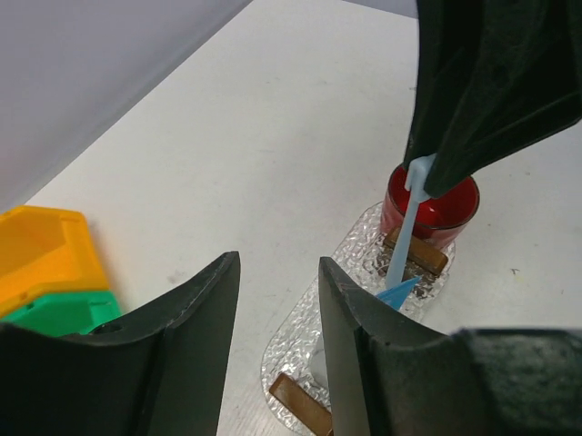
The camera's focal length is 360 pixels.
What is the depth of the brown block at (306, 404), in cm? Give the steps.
Actual size ≈ 1.7 cm
Endpoints: (296, 415), (312, 398)
Size in the image = √((312 − 296)² + (415 − 398)²) = 23 px
Distance from the camera = focal length × actual size ÷ size in the image = 360 × 1.7 ÷ 23 = 26.6 cm
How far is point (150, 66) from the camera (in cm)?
62.7
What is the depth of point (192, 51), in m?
0.67
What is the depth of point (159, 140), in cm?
53.9
